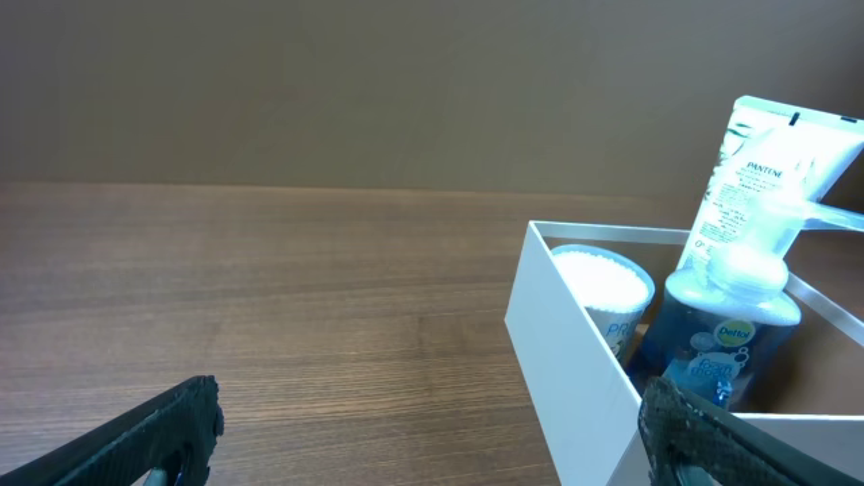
Horizontal and vertical move so the jaws point at the box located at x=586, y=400? A rough figure will do.
86 mm right and 112 mm down
How much reach is still needed along the approach axis to get level with the box? A rough figure will do.
roughly 109 mm
